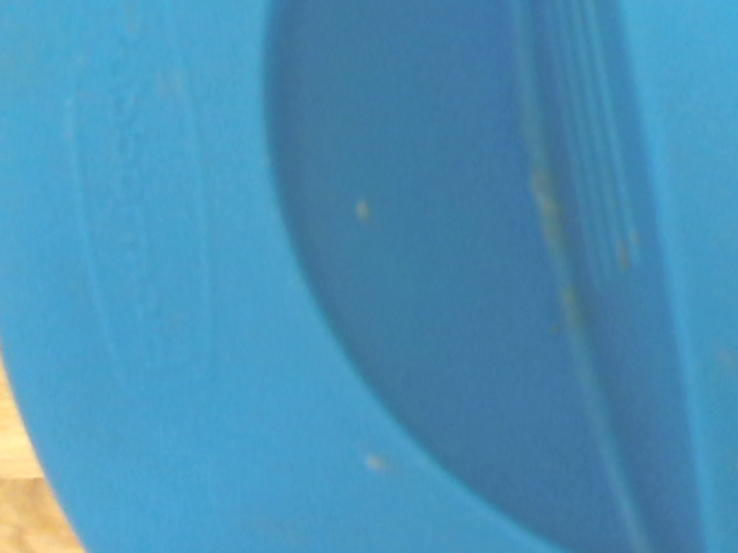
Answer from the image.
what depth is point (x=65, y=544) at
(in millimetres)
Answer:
324
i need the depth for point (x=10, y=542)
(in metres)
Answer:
0.322
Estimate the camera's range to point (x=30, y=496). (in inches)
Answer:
12.8
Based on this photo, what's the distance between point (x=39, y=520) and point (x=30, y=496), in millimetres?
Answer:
7
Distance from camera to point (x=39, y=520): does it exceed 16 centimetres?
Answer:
yep
